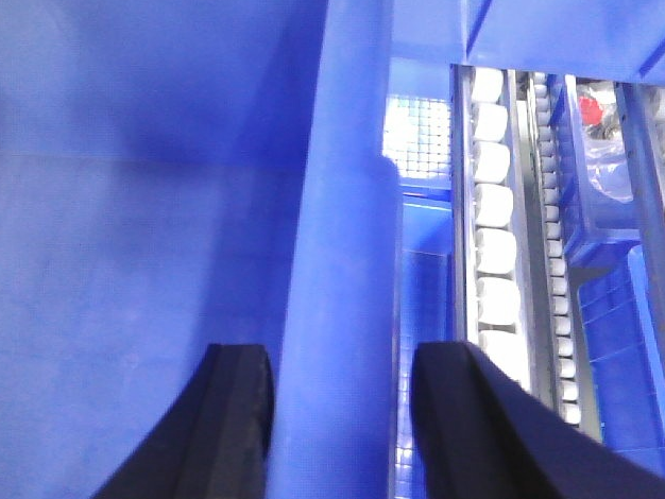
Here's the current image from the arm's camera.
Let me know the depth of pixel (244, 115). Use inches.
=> 11.0 in
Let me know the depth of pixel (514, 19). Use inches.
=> 14.8 in
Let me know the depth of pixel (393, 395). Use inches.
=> 5.0 in
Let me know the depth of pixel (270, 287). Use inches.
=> 11.6 in
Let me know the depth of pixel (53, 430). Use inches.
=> 10.4 in
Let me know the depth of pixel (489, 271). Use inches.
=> 14.3 in
